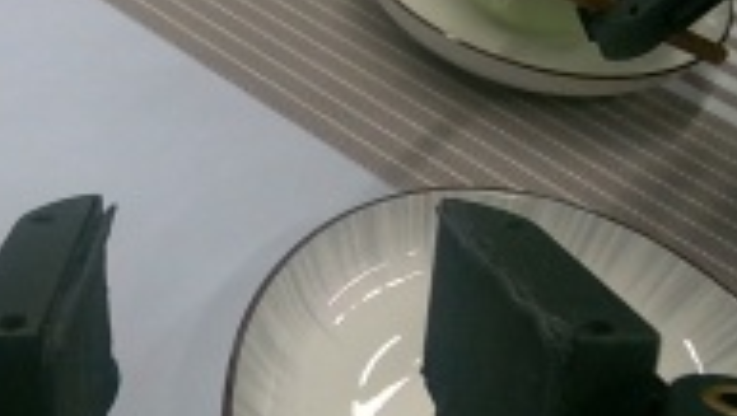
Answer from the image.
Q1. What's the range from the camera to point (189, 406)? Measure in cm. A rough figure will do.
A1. Around 26 cm.

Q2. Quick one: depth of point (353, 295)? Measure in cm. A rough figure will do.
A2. Roughly 28 cm from the viewpoint.

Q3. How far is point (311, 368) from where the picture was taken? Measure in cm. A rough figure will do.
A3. The camera is 26 cm from point (311, 368).

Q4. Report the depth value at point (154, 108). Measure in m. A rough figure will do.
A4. 0.35 m or so.

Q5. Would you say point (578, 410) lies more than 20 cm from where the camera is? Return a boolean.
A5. False

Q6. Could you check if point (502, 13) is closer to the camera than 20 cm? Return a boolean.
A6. False

